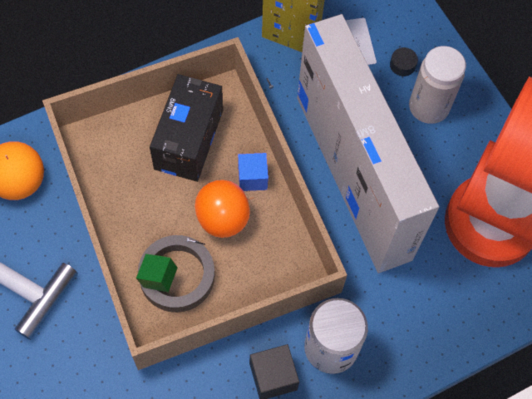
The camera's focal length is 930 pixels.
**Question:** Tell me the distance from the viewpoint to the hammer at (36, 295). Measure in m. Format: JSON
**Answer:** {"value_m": 1.27}

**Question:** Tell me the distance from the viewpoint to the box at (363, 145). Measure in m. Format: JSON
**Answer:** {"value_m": 1.18}

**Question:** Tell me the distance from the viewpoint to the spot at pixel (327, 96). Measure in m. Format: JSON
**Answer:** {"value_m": 1.27}

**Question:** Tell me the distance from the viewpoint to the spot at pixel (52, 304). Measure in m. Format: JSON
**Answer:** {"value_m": 1.27}

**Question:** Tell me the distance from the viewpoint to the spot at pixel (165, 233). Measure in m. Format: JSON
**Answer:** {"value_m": 1.33}

